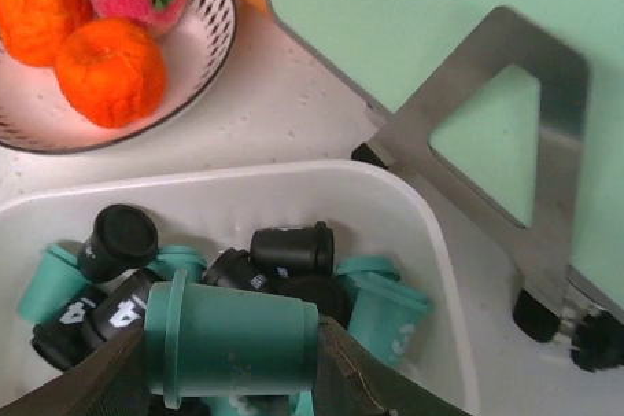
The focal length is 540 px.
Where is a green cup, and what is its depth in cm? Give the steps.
Pixel: (388, 306)
Edge pixels: (356, 299), (411, 333)
Size in the image = √((411 - 356)² + (333 - 299)²) = 65 px
Real size ≈ 2.8 cm
Distance from the camera = focal length × real size / size in the image = 540 × 2.8 / 65 = 23.3 cm
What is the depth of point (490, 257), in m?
0.301
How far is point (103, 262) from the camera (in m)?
0.278
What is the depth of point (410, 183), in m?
0.326
